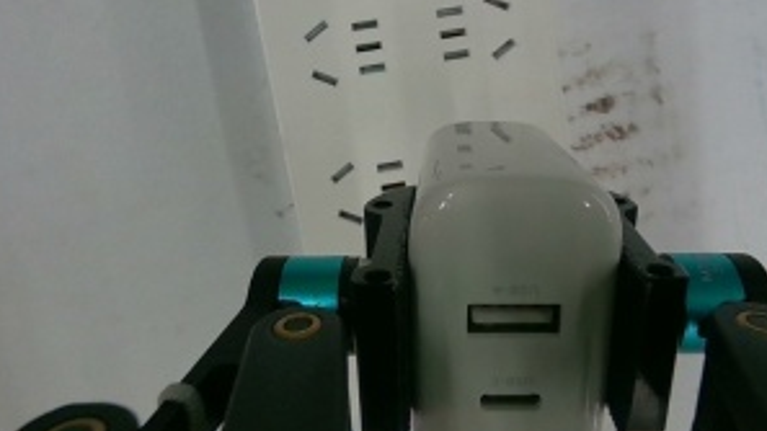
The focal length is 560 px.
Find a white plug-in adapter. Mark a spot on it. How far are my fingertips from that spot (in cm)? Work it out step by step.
Where the fingertips would meet: at (480, 233), depth ≈ 11.2 cm
White plug-in adapter: at (515, 223), depth ≈ 7.7 cm
Ahead = object depth - fingertip depth = 7.7 - 11.2 = -3.5 cm
Right of the fingertips ≈ 0.2 cm
Down from the fingertips ≈ -0.3 cm
Distance = √(ahead² + right² + down²) = √((-3.5)² + 0.2² + (-0.3)²) = 3.5 cm
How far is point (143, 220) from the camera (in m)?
0.196
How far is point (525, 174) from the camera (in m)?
0.077
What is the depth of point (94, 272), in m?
0.197
